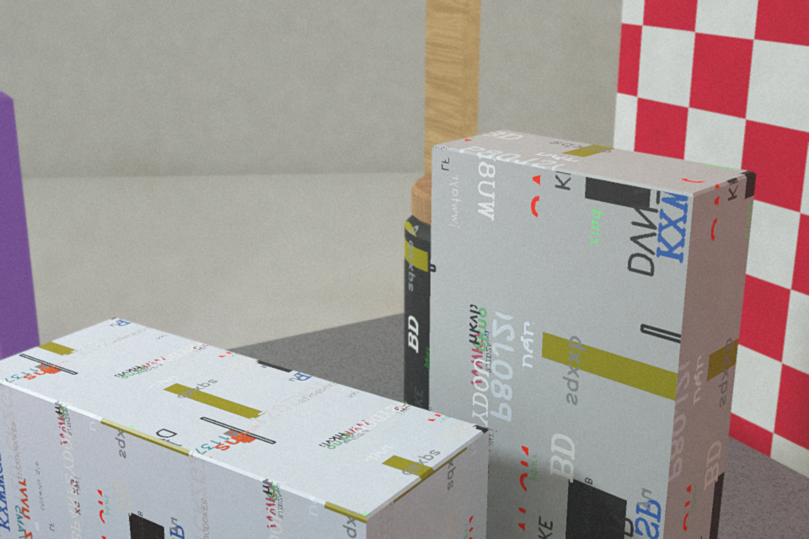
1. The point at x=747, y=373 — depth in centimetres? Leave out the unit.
68.3
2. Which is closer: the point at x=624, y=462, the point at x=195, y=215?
point at x=624, y=462
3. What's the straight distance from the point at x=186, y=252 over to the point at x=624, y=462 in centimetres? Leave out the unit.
275.6
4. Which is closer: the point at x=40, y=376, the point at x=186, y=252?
point at x=40, y=376
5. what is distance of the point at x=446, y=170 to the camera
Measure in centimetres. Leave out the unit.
34.9
